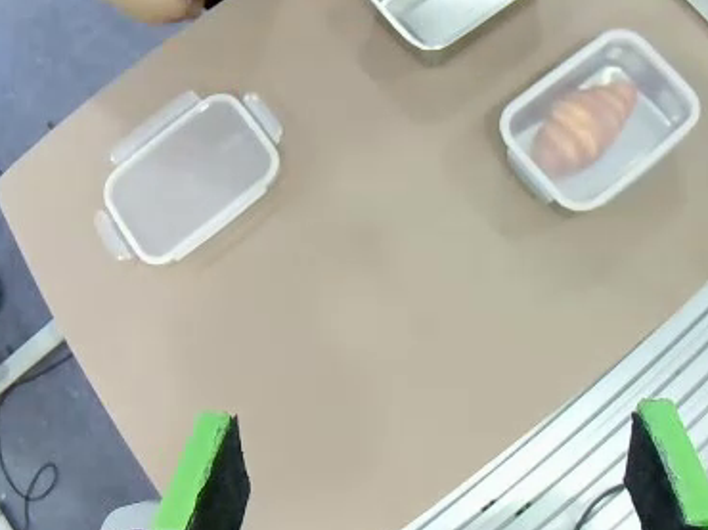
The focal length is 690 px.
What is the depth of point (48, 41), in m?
1.759
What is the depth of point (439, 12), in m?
0.769
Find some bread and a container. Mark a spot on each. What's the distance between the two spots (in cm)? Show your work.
Bread: at (584, 121), depth ≈ 68.8 cm
Container: at (664, 111), depth ≈ 71.7 cm
Difference in the image plane ≈ 9.9 cm
Depth difference = 71.7 − 68.8 = 2.9 cm
Distance = √(difference in the image plane² + depth difference²) = √(9.9² + 2.9²) = 10.3 cm
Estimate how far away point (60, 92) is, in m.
1.718
